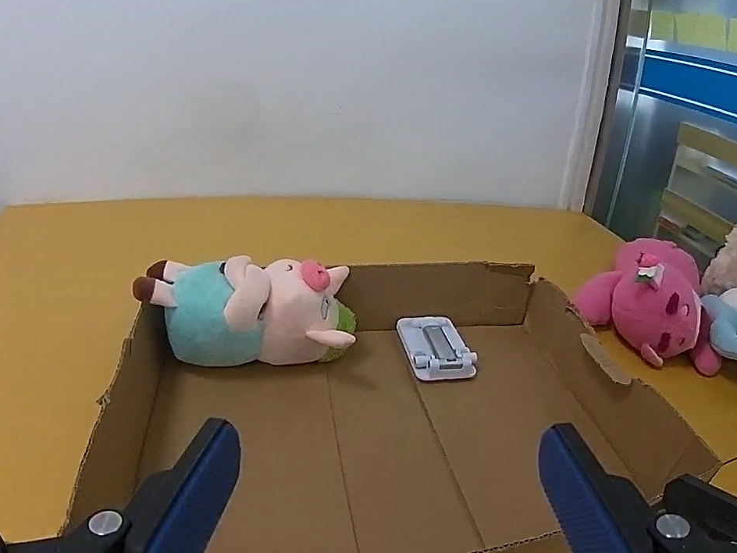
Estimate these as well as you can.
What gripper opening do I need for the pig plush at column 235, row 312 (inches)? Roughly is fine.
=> 4 in
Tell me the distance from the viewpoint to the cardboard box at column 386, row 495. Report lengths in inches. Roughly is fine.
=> 14 in
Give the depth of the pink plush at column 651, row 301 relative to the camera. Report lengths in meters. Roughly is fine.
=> 0.52 m
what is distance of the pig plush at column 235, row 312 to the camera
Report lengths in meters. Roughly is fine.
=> 0.40 m
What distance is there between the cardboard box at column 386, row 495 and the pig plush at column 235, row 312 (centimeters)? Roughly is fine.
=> 20 cm
